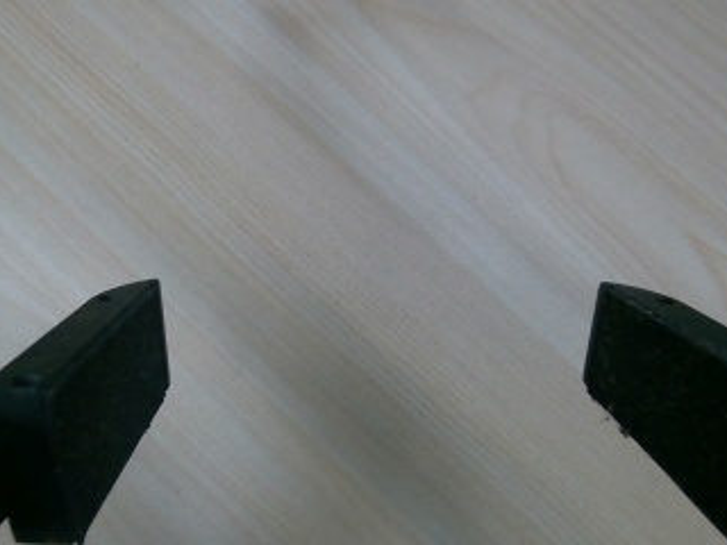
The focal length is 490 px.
Camera distance of pixel <653, 221>?
1) 9.3 centimeters 2) 19.2 centimeters
2
Camera distance of pixel <210, 448>?
1) 16.0 centimeters 2) 7.0 centimeters 3) 10.6 centimeters 4) 4.6 centimeters
1
Camera distance of pixel <591, 425>?
1) 9.0 centimeters 2) 35.1 centimeters 3) 69.4 centimeters 4) 17.8 centimeters
4
Camera distance of pixel <450, 382>?
1) 33.9 centimeters 2) 17.4 centimeters
2
Camera distance of pixel <255, 416>?
1) 93.0 centimeters 2) 29.2 centimeters 3) 52.1 centimeters 4) 16.4 centimeters
4
Camera distance of pixel <216, 171>?
1) 33.4 centimeters 2) 17.5 centimeters
2
Where along the depth axis is pixel <482, 141>, counting from the camera?
1) 18.9 centimeters 2) 36.5 centimeters 3) 136.1 centimeters 4) 70.5 centimeters
1
Could you tell me how far apart pixel <591, 425> and pixel <255, 416> really are?
1) 22.4 centimeters 2) 11.7 centimeters 3) 42.9 centimeters 4) 82.0 centimeters
2
